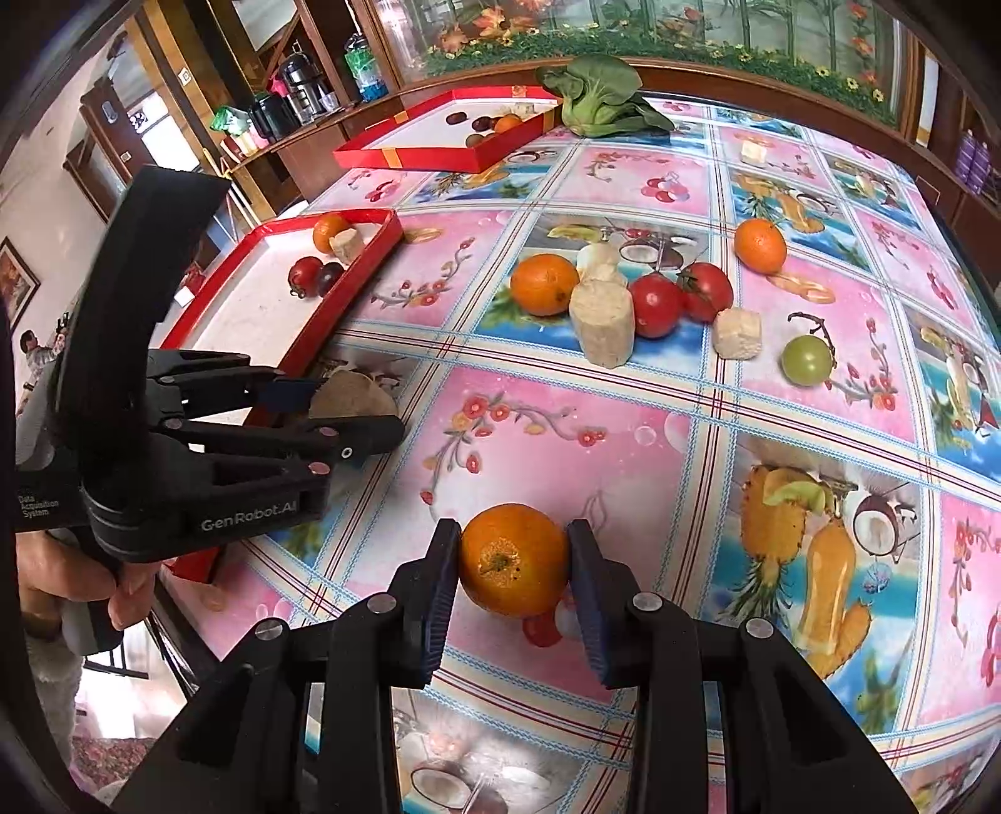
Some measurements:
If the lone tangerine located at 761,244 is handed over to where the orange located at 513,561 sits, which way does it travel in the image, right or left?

Left

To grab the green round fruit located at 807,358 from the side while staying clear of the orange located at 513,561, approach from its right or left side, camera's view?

Right

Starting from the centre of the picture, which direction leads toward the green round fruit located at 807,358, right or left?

Right

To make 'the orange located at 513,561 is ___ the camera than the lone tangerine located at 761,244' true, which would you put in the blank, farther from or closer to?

Closer to

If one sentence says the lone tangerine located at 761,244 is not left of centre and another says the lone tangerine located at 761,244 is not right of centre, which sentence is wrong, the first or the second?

The second

